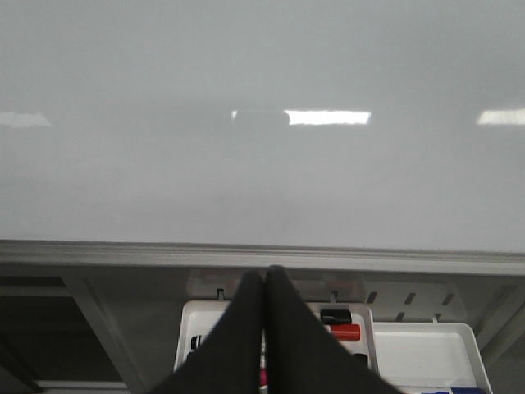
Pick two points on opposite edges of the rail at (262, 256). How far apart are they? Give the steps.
Actual size ≈ 1.5 cm
Edge pixels: (262, 247), (262, 267)
Apparent size = 267 - 247 = 20 px
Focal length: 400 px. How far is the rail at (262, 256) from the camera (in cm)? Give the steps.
Depth = focal length · actual size / apparent size = 400 · 1.5 / 20 = 30.0 cm
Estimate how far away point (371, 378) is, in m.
0.064
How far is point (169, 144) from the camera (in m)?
0.291
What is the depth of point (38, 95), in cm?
28.5
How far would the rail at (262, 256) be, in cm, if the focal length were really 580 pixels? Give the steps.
Depth = focal length · actual size / apparent size = 580 · 1.5 / 20 = 43.5 cm
